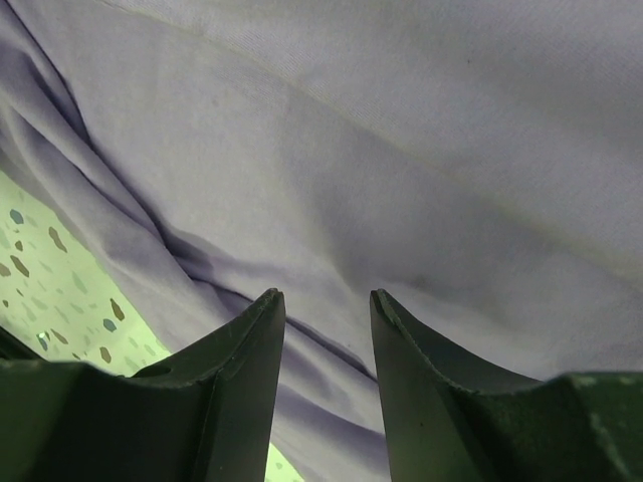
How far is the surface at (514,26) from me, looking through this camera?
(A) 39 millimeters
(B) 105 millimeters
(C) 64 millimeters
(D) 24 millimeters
B
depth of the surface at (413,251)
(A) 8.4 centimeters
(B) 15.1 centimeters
B
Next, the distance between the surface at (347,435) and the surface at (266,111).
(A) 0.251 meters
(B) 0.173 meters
B
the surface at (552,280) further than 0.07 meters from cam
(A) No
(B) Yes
B
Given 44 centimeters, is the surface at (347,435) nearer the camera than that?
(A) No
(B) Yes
B
